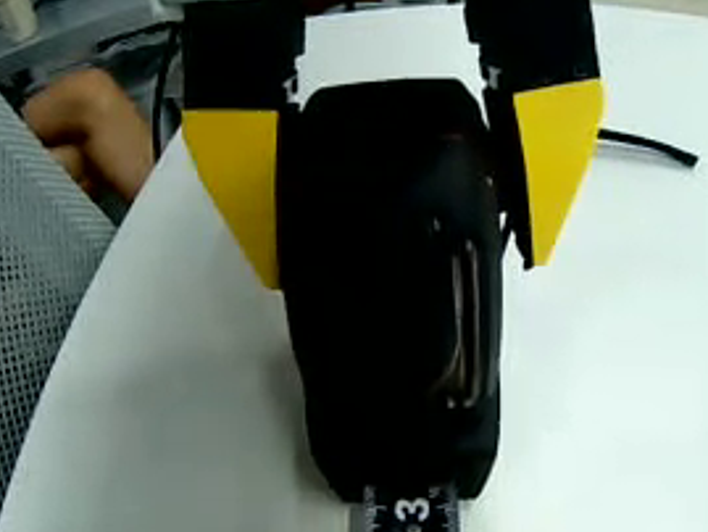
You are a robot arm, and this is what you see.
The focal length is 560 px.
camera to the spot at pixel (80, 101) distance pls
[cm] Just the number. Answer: 79.3
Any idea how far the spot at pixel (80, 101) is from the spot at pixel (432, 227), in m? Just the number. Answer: 0.870
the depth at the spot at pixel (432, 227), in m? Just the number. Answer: 0.100
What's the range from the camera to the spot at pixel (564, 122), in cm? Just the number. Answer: 11.0
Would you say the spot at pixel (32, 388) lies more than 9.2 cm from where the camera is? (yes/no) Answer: Yes.
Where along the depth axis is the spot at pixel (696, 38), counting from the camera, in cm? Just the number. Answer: 35.4
